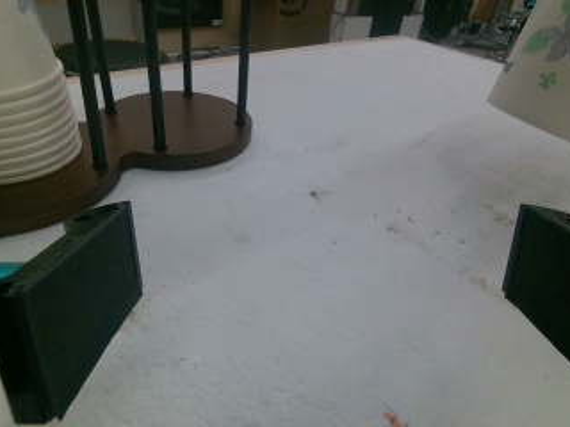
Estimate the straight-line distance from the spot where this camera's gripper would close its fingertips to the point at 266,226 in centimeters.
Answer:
9.3

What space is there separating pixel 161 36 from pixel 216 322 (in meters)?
2.680

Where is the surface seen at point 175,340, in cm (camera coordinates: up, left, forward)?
(-4.8, 4.1, 14.5)

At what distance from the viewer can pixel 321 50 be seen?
1.696 feet

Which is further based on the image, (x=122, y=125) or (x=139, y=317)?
(x=122, y=125)

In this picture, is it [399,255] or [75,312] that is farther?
[399,255]

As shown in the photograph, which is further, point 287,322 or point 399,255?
point 399,255

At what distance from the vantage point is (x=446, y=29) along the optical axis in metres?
3.477

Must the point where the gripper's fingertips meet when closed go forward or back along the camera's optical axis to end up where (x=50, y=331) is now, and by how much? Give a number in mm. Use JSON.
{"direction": "back", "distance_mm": 53}

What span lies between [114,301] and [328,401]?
0.085 meters

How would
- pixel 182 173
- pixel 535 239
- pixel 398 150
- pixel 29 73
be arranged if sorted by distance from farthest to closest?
1. pixel 398 150
2. pixel 182 173
3. pixel 29 73
4. pixel 535 239

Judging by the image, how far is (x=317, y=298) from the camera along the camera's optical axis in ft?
0.555

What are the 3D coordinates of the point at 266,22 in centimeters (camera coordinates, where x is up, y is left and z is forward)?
(121.4, 11.9, 243.9)

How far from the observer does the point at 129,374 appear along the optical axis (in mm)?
132

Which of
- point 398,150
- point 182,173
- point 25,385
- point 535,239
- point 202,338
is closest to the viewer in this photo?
point 25,385

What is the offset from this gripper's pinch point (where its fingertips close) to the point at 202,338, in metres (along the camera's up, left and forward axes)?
(-0.040, 0.042, 0.033)

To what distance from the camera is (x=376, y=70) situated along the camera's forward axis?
1.535 ft

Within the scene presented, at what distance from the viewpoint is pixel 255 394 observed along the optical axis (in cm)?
13.1

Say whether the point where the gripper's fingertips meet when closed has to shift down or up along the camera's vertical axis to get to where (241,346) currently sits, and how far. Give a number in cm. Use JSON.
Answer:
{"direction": "down", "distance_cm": 4.3}

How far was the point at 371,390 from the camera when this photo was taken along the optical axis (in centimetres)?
13.7

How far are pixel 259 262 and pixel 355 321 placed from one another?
0.170 ft

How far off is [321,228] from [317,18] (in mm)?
2639

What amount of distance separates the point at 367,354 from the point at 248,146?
6.82 inches

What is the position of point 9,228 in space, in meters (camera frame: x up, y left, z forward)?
(-0.007, 0.127, 0.178)

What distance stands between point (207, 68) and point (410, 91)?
220 mm

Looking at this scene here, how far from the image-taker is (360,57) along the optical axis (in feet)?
1.677

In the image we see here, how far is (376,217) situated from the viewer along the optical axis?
0.222m
